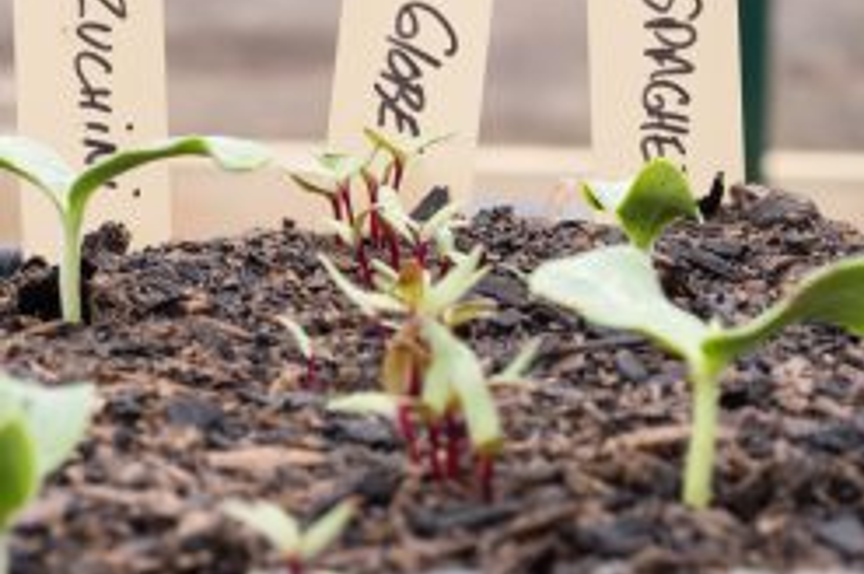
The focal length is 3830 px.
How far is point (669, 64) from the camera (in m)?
0.558
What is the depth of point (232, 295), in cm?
51.0
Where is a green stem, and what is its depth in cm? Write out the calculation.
Location: (701, 439)
Opposite edges: (697, 509), (708, 369)
Apparent size = sqrt((708 - 697)**2 + (509 - 369)**2) = 140 px
Actual size ~ 1.5 cm
Distance = focal length * actual size / apparent size = 3830 * 1.5 / 140 = 41.0 cm
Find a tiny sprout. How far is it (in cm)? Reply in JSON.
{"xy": [711, 341], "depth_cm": 40.7}
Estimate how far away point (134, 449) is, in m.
0.433
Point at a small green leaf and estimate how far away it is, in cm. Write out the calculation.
Location: (620, 299)
Opposite edges: (543, 264), (704, 337)
Apparent size = sqrt((704 - 543)**2 + (337 - 264)**2) = 177 px
Actual size ~ 1.9 cm
Distance = focal length * actual size / apparent size = 3830 * 1.9 / 177 = 41.1 cm
